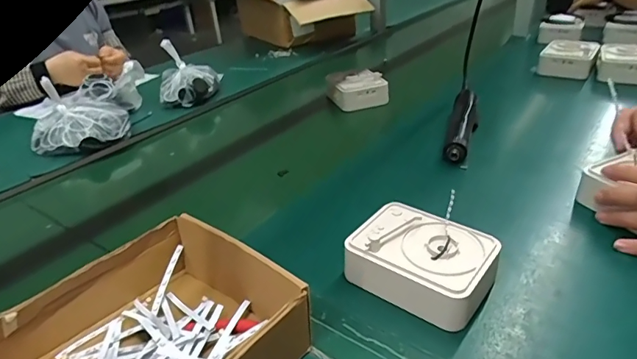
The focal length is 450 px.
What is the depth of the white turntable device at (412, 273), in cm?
43.7
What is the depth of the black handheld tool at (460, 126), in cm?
70.7
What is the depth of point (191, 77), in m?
0.929
